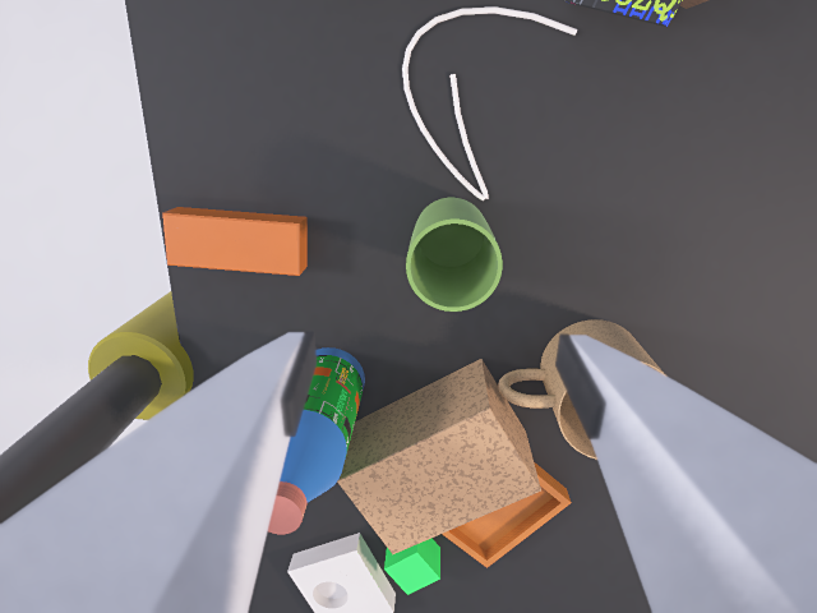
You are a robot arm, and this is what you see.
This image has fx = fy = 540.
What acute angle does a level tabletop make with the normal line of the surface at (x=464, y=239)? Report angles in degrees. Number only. 90
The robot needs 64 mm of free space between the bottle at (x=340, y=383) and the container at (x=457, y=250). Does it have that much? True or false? true
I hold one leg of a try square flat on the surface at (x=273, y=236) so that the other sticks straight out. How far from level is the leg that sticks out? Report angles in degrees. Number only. 90
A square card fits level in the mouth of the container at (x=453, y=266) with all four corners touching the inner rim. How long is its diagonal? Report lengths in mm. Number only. 57
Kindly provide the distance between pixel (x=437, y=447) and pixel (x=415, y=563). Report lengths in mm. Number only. 174
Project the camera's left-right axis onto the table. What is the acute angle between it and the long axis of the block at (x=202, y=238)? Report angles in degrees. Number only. 4
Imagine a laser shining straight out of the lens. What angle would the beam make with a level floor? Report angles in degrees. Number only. 69
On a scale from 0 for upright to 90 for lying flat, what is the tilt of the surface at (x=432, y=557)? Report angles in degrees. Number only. 1
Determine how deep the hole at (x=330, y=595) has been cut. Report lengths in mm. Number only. 12
